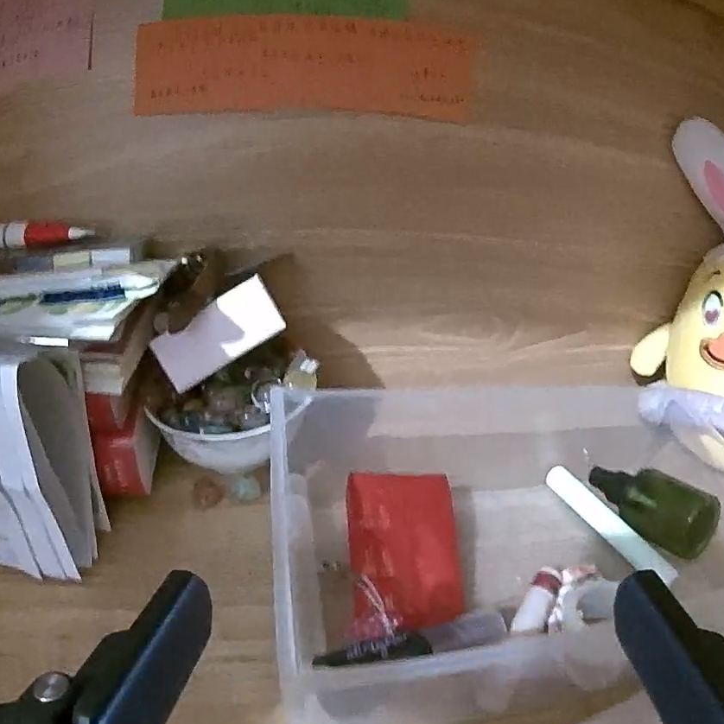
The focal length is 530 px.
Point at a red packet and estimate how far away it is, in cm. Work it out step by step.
Position in the image: (402, 529)
Edge pixels: (351, 556), (457, 554)
Apparent size = sqrt((457 - 351)**2 + (556 - 554)**2) = 106 px
Actual size ~ 5.4 cm
Distance = focal length * actual size / apparent size = 530 * 5.4 / 106 = 27.0 cm
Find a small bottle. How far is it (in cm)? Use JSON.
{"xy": [670, 513], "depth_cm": 27.7}
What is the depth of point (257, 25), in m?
0.238
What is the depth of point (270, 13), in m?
0.235
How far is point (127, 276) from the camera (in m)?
0.218
